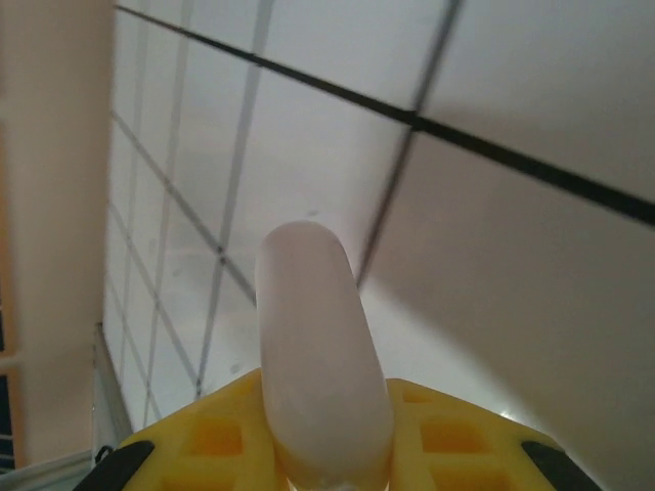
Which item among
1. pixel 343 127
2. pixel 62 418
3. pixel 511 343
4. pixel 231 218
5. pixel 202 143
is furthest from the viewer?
pixel 62 418

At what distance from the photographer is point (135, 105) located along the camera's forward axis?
1.141 feet

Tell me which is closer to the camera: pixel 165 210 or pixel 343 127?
pixel 343 127

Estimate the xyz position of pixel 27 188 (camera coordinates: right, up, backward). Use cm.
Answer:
(-36.0, 7.3, -48.0)

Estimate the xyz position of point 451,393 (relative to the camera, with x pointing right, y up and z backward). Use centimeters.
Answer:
(3.3, -3.8, -10.7)

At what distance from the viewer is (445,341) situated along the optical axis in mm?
108

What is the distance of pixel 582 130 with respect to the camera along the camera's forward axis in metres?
0.079

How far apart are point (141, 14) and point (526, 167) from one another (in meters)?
0.342

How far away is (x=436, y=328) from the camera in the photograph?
4.33 inches

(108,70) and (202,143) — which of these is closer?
(202,143)

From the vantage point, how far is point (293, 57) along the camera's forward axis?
0.156 m

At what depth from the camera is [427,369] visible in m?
0.113

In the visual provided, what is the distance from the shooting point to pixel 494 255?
0.095m

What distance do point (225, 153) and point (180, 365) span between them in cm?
16.4

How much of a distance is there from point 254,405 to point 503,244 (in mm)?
65

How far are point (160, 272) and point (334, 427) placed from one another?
28.6 cm

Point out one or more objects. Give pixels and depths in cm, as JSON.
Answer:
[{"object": "white charging case", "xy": [322, 358], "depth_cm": 6.8}]

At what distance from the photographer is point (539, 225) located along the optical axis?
86 millimetres
